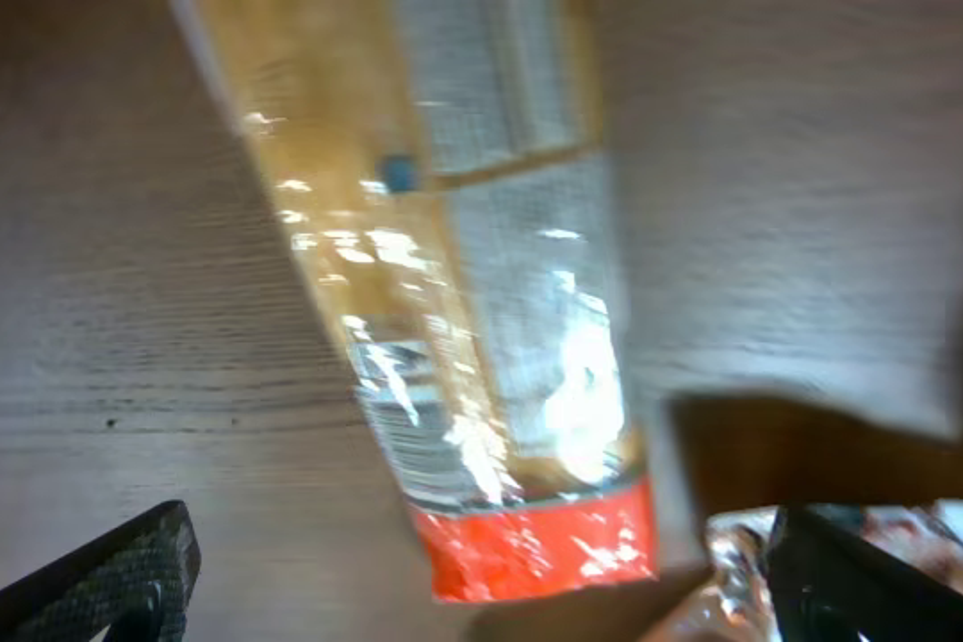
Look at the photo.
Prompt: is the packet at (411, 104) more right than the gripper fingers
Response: no

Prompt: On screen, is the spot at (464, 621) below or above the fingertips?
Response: below

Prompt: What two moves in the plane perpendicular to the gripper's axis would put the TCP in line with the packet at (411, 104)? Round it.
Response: left by 2 centimetres; up by 6 centimetres

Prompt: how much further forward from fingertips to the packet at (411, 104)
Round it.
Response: 6 centimetres

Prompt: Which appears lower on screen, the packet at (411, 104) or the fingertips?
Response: the fingertips

